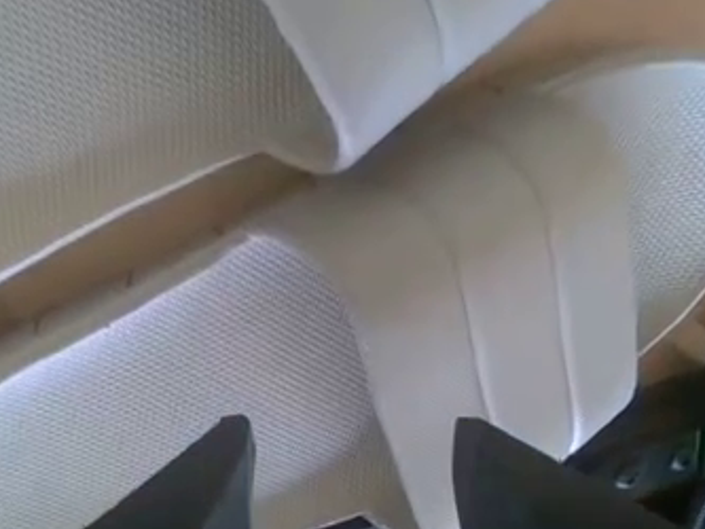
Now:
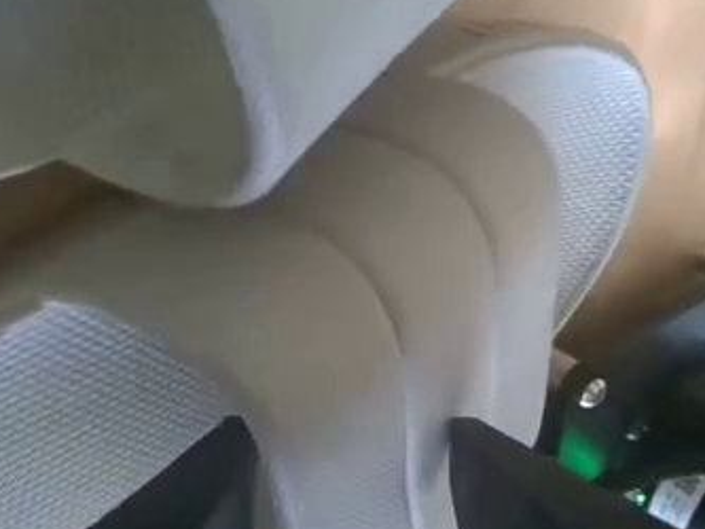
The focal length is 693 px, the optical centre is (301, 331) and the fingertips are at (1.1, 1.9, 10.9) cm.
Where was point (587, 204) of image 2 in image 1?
out of view
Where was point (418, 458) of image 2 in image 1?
[488, 370]
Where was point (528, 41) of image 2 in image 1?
[630, 60]
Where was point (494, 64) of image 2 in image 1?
[594, 81]
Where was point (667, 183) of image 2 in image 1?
out of view
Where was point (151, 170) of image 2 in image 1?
[303, 154]
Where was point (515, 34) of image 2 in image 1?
[619, 55]
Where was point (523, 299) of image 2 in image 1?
[586, 264]
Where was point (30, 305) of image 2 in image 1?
[242, 239]
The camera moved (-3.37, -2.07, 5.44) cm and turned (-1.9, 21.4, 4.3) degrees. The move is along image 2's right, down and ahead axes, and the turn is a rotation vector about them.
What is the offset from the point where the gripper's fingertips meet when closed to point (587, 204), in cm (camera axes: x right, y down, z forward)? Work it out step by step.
Same point in image 1: out of view, so can't triangulate
Estimated depth ≈ 16.4 cm
Right of the camera = (x − centre x) × depth / focal length = (587 − 301) × 16.4 / 693 = 6.8 cm
Down from the camera = (y − centre y) × depth / focal length = (204 − 331) × 16.4 / 693 = -3.0 cm
Offset = (right, down, depth) − fingertips = (6.8, -3.0, 16.4) − (1.1, 1.9, 10.9) = (5.7, -4.9, 5.5) cm
Would the fingertips close on that exact spot? no
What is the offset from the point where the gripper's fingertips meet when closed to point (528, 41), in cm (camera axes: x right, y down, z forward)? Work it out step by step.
Same point in image 1: (630, 60)
Lens distortion: small
Corrected for the turn = (630, 60) rotated by (1.9, -21.4, -4.3) degrees = (332, 46)
Disparity in x = 332 − 528 = -196 px
Pixels from centre = 332 − 301 = 31 px
Depth = (focal length × move right − pixels from centre × move ahead) / disparity = (693 × (-3.37) − 31 × 5.44) / (-196) = (-2335.41 − 168.64) / (-196) = -2504.05 / (-196) = 12.8 cm
Right of the camera = (x − centre x) × depth / focal length = (528 − 301) × 12.8 / 693 = 4.2 cm
Down from the camera = (y − centre y) × depth / focal length = (41 − 331) × 12.8 / 693 = -5.4 cm
Offset = (right, down, depth) − fingertips = (4.2, -5.4, 12.8) − (1.1, 1.9, 10.9) = (3.1, -7.3, 1.9) cm
Would the fingertips close on that exact spot? no
